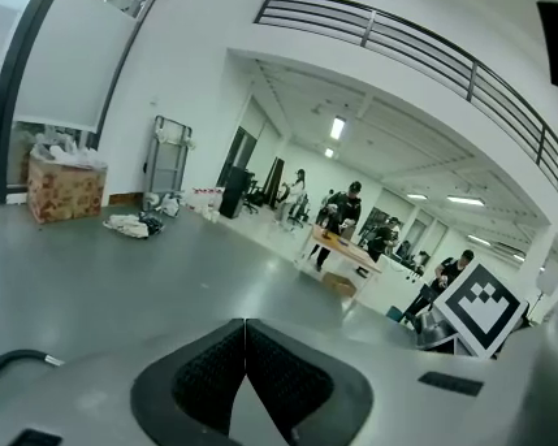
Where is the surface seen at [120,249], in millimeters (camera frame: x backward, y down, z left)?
(-1194, 199, 1202)

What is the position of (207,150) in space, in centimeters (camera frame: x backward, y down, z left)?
(-301.8, -123.3, 115.9)

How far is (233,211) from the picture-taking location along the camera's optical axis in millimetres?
4280

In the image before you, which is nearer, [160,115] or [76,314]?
[76,314]

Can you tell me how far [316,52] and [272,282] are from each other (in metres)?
2.815

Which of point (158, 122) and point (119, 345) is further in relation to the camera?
point (158, 122)

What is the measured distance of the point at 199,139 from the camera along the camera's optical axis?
8.820 ft

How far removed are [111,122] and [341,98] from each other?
345.5 centimetres

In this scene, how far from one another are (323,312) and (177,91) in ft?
9.615

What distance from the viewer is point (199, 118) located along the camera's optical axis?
2488 mm

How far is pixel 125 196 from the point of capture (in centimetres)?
177.7

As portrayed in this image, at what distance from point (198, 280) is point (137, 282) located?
48.3cm

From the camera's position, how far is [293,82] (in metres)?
3.261

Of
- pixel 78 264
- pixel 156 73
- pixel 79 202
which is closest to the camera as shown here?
pixel 78 264

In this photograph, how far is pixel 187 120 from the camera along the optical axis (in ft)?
7.426

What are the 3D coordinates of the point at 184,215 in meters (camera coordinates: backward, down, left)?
(-2.523, -0.115, 1.314)

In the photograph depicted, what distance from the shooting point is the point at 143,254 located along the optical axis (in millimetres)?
1317

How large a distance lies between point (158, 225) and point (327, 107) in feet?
12.484

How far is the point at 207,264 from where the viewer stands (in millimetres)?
1681

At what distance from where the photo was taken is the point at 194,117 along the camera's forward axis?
2.366 meters

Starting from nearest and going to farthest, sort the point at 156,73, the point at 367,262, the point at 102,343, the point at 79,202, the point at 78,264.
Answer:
the point at 102,343, the point at 78,264, the point at 79,202, the point at 156,73, the point at 367,262

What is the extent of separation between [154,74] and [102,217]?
1.560m

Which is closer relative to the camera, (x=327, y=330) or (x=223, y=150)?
(x=327, y=330)
